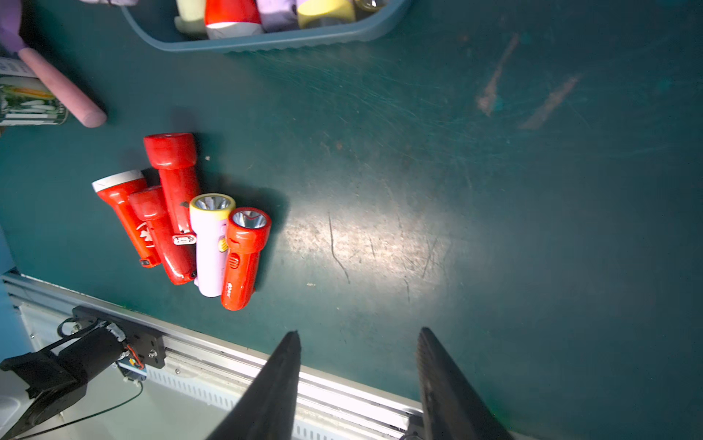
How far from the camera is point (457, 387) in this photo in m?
0.067

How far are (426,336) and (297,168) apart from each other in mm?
219

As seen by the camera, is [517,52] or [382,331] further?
[382,331]

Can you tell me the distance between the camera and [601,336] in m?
0.235

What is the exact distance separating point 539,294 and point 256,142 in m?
0.325

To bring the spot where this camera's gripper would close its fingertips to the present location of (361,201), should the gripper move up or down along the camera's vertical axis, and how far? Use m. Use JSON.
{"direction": "up", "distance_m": 0.063}

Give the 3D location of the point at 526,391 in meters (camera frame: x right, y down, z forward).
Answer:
(0.194, 0.183, 0.270)

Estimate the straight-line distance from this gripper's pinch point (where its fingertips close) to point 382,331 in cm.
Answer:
22.3

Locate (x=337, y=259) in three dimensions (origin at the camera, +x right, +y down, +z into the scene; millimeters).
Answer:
(-14, 51, 288)

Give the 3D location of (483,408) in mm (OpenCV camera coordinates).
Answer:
(33, 46, 61)

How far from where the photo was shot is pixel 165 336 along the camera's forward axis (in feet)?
1.362

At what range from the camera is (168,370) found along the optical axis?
17.18 inches

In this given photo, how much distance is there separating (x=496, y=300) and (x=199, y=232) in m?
0.326

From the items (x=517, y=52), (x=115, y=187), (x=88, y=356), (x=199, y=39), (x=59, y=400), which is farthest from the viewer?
(x=88, y=356)

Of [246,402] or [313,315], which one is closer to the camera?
[246,402]

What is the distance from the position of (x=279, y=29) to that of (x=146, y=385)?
620 mm

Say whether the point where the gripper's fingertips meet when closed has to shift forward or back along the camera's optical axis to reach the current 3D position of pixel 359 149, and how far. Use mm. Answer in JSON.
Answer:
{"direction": "forward", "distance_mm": 153}

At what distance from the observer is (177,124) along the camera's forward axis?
296 mm

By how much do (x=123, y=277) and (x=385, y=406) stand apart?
0.447 metres

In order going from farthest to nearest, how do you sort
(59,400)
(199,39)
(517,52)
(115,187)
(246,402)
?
1. (59,400)
2. (115,187)
3. (199,39)
4. (517,52)
5. (246,402)

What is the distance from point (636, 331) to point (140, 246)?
0.541 metres

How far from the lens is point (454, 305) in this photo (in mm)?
265

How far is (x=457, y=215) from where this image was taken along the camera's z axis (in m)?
0.240

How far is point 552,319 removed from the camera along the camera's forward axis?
24.2 cm

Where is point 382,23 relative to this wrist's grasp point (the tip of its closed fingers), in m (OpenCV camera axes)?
(0.016, -0.163, 0.062)

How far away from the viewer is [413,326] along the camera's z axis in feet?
0.936

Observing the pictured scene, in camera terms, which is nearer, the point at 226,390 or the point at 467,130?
the point at 467,130
